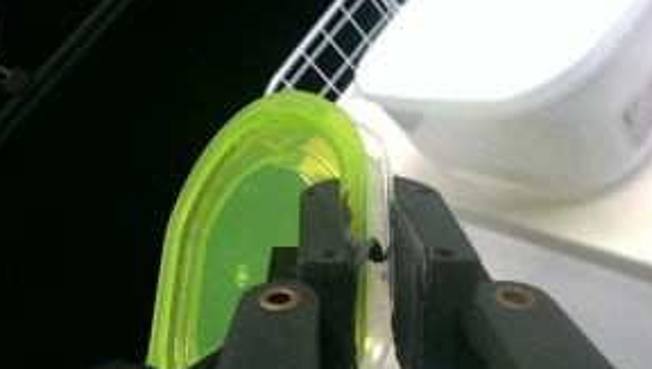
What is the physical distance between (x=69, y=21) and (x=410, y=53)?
1.015 m

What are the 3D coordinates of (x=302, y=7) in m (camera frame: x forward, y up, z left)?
(1.227, 0.438, 0.059)

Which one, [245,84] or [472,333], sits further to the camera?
[245,84]

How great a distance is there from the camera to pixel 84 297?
109.5cm

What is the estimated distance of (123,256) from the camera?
1119 mm

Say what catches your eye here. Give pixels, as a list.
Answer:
- green bowl [232, 250]
- basket [342, 23]

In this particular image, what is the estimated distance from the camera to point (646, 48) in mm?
156

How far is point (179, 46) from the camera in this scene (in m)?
1.111

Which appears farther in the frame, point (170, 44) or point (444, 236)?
point (170, 44)

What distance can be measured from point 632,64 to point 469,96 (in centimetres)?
5.0

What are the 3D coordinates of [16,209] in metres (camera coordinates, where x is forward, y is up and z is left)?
(1.006, -0.052, 0.638)

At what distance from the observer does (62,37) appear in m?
1.010

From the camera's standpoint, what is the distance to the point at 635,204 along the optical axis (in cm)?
17.3

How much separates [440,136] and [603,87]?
0.074 metres

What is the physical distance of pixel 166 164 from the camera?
3.726ft

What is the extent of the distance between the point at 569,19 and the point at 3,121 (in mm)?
1090

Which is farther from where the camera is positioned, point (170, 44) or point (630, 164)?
point (170, 44)

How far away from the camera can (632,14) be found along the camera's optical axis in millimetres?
148
